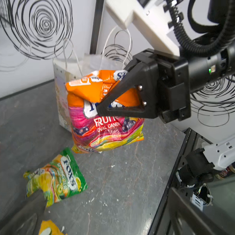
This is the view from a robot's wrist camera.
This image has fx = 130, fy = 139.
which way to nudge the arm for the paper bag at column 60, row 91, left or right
It's left for the paper bag at column 60, row 91.
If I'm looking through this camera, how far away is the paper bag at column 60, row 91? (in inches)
About 15 inches.
